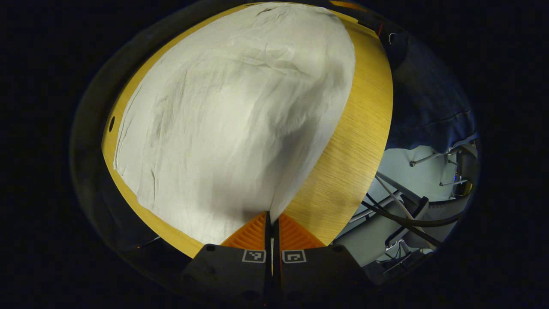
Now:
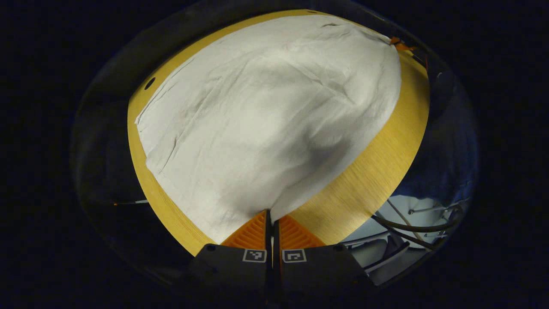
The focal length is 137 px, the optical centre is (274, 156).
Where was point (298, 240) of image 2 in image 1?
on the gripper
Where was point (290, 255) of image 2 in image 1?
on the gripper
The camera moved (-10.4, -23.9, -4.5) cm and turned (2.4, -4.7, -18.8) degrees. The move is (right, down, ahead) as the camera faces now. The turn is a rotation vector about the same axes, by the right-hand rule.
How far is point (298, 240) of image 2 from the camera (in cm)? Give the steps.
In image 1: it moves with the camera, so can't triangulate
Estimated depth ≈ 7.9 cm
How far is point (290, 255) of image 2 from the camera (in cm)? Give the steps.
In image 1: it moves with the camera, so can't triangulate
Estimated depth ≈ 5.5 cm
